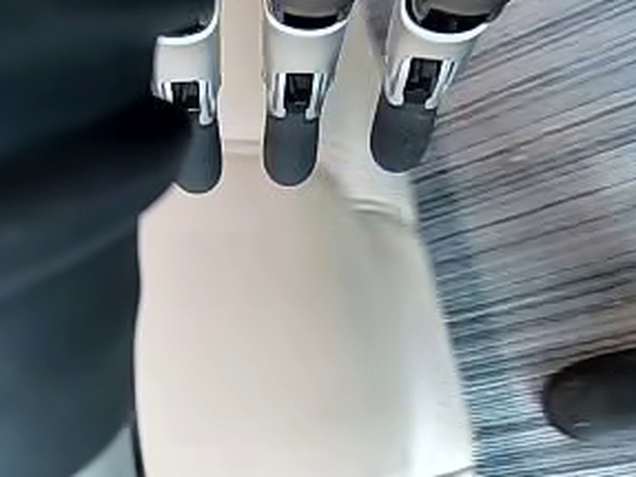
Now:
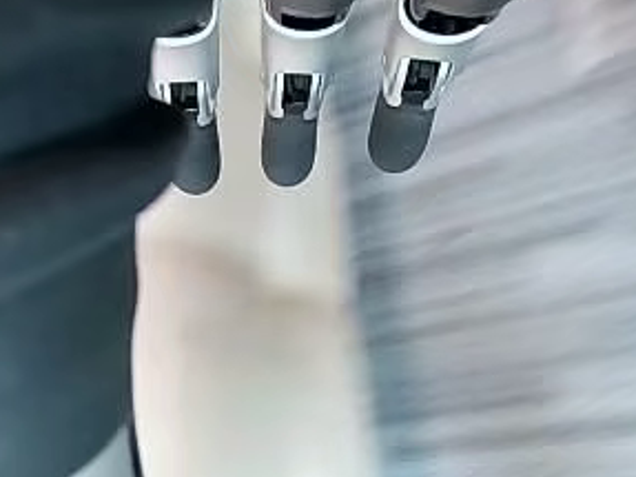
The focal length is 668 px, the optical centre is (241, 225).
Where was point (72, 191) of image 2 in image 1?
on the gripper
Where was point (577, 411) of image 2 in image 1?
out of view
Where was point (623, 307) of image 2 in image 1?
out of view
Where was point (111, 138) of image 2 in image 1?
on the gripper
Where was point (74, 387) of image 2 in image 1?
on the gripper
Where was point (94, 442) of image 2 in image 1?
on the gripper
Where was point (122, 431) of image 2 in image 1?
on the gripper
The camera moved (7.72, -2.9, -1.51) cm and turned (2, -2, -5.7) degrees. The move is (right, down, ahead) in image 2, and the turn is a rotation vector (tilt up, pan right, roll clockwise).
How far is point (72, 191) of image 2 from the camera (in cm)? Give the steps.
In image 1: it moves with the camera, so can't triangulate
Depth by eye ≈ 5.6 cm
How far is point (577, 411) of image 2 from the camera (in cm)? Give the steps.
In image 1: out of view, so can't triangulate
Depth by eye ≈ 52.7 cm
